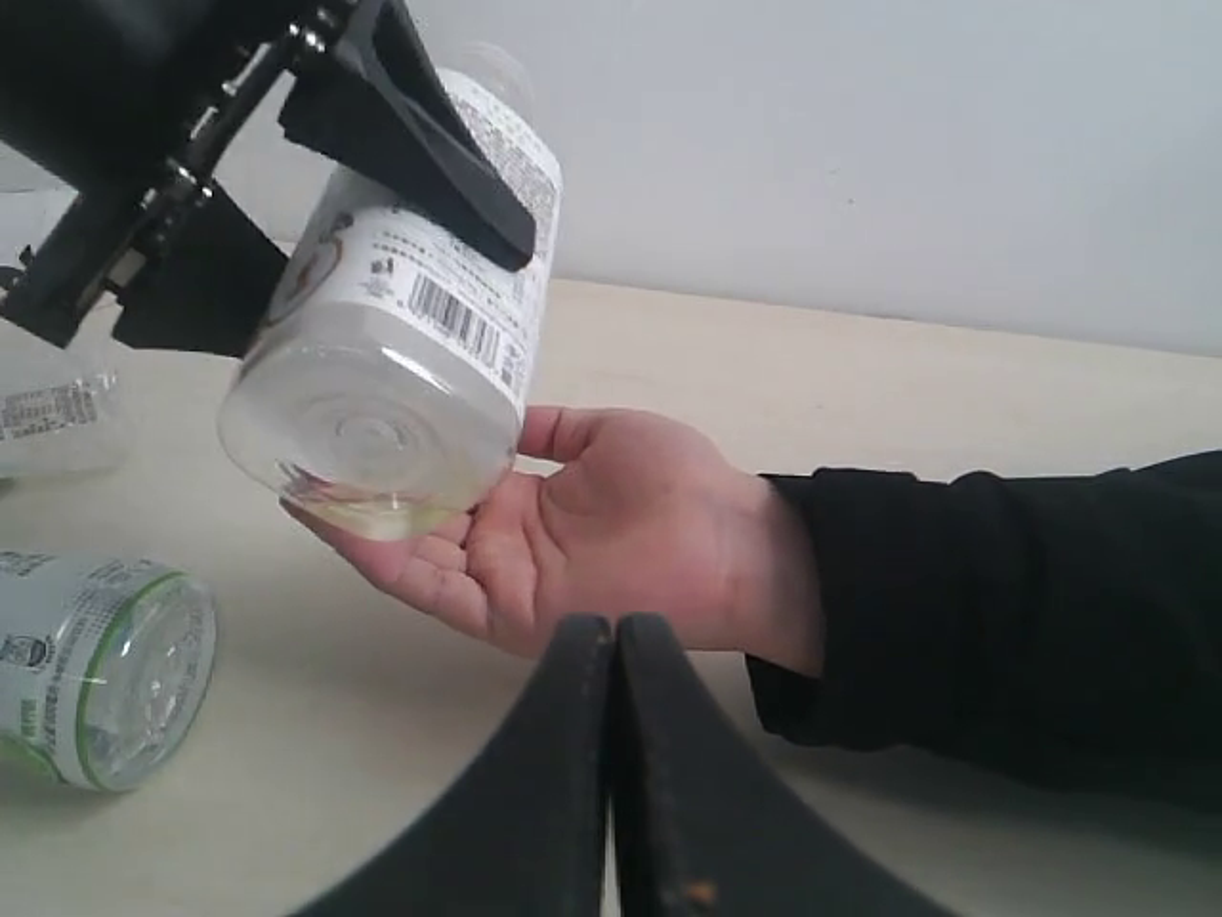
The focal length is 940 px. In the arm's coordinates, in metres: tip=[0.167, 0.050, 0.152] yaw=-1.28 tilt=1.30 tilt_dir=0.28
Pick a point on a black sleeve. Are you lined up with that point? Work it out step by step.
Black sleeve: pixel (991, 612)
Where the gripper would land if lowered vertically: below the image
Offset right in the image ≈ 0.112 m
Offset up in the image ≈ 0.103 m
Image right, in the arm's axes = (cos(yaw), sin(yaw)) = (cos(-1.28), sin(-1.28)) = (0.287, -0.958)
Image up, in the arm's axes = (-sin(yaw), cos(yaw)) = (0.958, 0.287)
Move = offset right × image right + offset up × image up = 0.112 × (0.287, -0.958) + 0.103 × (0.958, 0.287) = (0.131, -0.078) m
New position = tip + move = (0.167, 0.050) + (0.131, -0.078) = (0.298, -0.028) m
Distance to move = √(0.131² + (-0.078)²) = 0.152 m
Lined up (within 0.02 m)? 0.152 ≥ 0.02, so no
